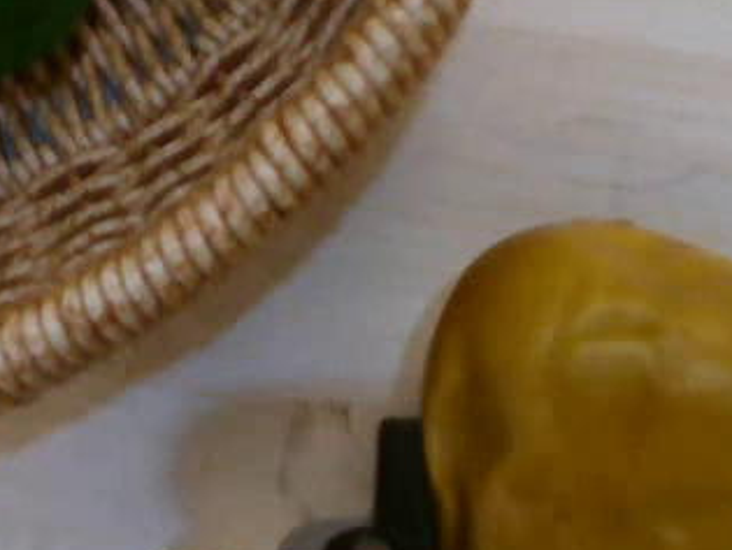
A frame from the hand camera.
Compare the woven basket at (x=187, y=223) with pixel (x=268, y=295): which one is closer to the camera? the woven basket at (x=187, y=223)
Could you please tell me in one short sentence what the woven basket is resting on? The woven basket is resting on a pale, light-coloured surface.
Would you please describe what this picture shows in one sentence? A blurry close-up shows part of a woven basket with something green at its edge of view, and a smooth, shiny yellow-brown object beside a dark piece on a pale surface.
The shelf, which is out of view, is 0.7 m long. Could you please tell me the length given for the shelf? 0.7 m
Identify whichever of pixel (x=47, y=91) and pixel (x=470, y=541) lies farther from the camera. pixel (x=47, y=91)
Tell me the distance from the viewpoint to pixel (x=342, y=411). 24.5 cm
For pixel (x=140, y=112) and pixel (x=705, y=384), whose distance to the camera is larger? pixel (x=140, y=112)
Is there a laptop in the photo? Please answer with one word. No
